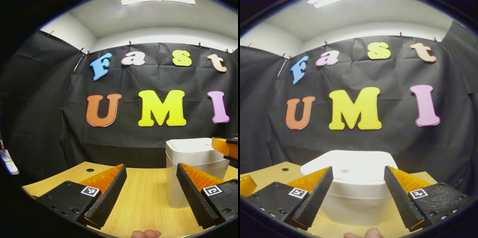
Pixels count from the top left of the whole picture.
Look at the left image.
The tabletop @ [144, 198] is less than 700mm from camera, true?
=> Yes.
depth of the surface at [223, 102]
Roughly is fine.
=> 468mm, roughly.
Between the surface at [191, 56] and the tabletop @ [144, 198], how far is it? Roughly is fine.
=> 1176mm
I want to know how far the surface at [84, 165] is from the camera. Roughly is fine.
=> About 660mm from the camera.
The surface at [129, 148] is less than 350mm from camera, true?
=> No.
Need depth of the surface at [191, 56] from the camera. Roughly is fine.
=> Around 616mm.
